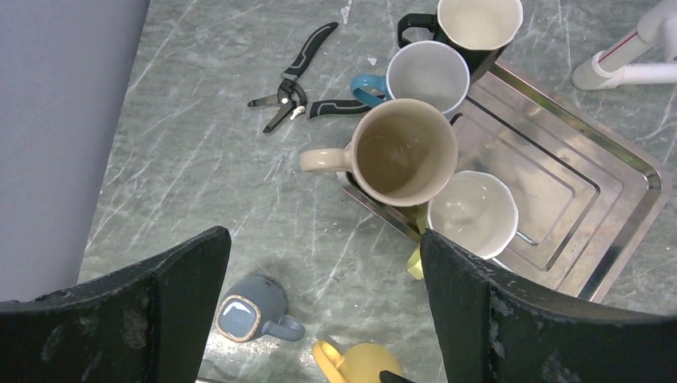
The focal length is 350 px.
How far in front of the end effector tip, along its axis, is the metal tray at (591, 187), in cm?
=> 19.7
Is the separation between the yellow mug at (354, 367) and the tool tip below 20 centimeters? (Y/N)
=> N
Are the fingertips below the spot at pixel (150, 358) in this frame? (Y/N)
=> N
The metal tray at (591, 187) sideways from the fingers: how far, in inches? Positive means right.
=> +12.6
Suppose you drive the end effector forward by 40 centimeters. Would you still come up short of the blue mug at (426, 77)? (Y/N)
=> N
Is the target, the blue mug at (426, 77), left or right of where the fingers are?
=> right
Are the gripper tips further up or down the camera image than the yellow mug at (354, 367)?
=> up
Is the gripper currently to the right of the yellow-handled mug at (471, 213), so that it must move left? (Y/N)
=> N
